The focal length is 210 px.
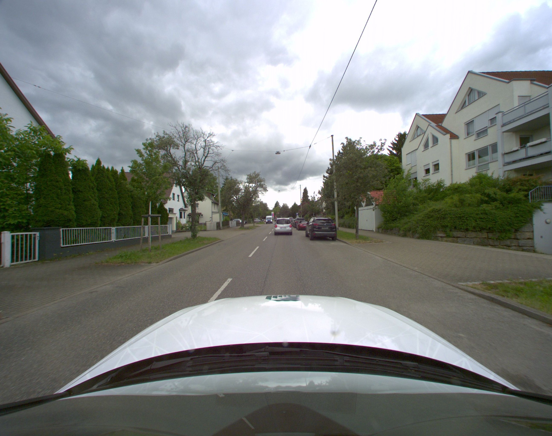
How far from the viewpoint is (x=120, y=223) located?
11829 millimetres

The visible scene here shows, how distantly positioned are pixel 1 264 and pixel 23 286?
432cm

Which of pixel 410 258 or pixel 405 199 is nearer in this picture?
pixel 410 258

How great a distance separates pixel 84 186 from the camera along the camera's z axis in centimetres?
972

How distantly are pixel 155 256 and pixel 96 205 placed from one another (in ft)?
14.8

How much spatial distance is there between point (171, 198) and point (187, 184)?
313 inches

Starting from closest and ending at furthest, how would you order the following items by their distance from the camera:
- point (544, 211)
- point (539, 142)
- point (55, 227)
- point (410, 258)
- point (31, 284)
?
point (31, 284) < point (410, 258) < point (55, 227) < point (544, 211) < point (539, 142)

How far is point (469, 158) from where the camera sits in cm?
1818

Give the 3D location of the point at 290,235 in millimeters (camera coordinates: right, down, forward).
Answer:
(937, 1637, 18050)

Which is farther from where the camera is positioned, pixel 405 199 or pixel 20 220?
pixel 405 199

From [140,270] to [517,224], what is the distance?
18.3m

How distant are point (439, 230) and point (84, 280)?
16.3 meters

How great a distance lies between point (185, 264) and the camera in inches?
295

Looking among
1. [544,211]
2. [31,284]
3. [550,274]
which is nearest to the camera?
[550,274]

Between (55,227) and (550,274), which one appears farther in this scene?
(55,227)

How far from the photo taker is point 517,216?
1145 centimetres

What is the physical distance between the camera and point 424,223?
1292 centimetres

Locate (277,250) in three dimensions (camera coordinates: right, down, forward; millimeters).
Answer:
(-119, 1570, 9728)

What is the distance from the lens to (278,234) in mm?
19362

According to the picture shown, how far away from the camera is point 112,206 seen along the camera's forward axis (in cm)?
1110

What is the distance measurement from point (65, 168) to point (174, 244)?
5.54 m

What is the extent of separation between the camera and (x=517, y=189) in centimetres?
1224

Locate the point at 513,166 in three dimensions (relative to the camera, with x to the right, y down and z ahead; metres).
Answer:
(15.58, -3.32, 13.76)
